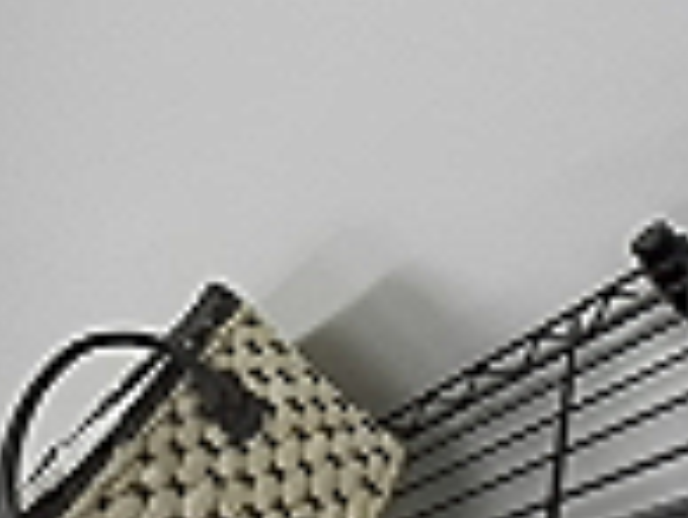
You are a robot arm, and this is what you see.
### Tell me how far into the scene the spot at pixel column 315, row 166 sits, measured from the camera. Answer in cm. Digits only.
48.9

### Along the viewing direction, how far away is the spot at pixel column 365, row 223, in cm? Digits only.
49.4

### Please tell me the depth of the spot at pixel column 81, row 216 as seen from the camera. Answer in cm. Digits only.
60.5

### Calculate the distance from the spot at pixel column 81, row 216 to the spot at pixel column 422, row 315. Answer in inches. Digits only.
13.1

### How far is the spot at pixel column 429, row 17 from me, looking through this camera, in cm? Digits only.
40.3

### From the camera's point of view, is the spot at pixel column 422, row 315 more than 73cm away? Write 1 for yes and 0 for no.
0

